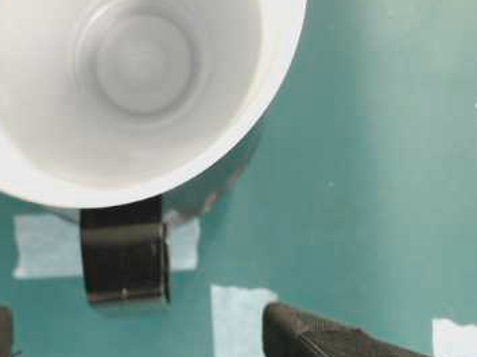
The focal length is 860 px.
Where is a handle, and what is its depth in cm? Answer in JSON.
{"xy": [125, 255], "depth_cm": 17.7}
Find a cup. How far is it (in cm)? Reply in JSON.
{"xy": [94, 73], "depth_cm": 22.6}
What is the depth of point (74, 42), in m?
0.225
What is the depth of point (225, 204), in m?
0.234
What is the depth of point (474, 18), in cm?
23.3
